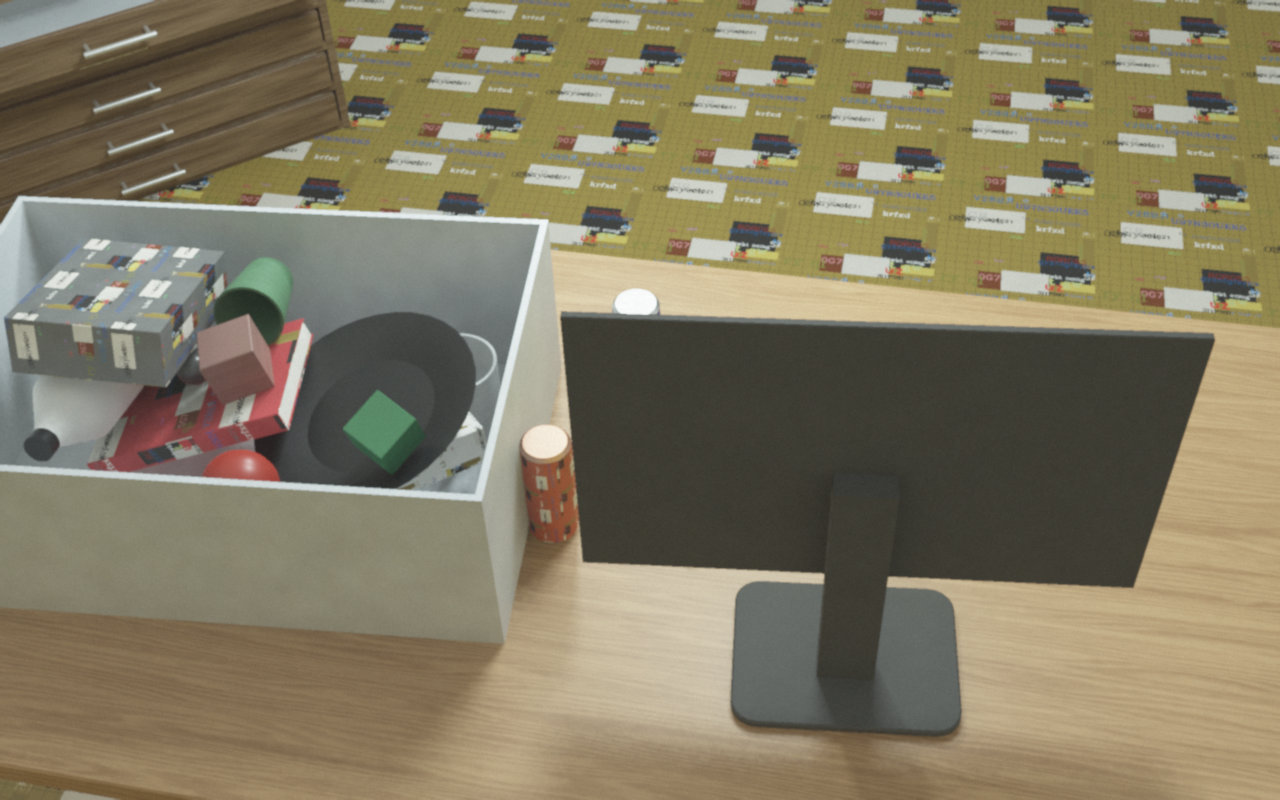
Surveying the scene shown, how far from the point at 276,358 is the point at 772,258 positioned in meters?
1.426

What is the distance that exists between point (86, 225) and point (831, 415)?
932mm

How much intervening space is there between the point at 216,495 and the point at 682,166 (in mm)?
1831

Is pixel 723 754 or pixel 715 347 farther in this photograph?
pixel 723 754

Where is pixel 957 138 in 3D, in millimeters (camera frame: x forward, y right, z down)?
(3120, 651, -536)

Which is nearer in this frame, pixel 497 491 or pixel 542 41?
pixel 497 491

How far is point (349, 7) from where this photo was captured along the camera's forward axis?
3546mm

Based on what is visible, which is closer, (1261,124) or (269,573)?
(269,573)

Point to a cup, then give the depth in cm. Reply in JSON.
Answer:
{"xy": [260, 309], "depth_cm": 168.6}

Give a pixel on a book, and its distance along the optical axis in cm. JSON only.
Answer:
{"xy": [202, 414], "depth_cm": 159.0}

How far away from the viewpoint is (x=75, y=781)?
1441 mm

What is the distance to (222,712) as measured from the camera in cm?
148.2

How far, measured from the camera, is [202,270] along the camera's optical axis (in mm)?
1613

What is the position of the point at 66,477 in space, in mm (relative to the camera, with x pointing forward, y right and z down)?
(1411, -531, 72)

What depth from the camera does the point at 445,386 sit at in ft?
5.179

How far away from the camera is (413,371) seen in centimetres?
161.2

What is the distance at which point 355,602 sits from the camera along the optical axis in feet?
4.936

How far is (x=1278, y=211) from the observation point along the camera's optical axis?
2926mm

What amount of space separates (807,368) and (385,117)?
2.203m
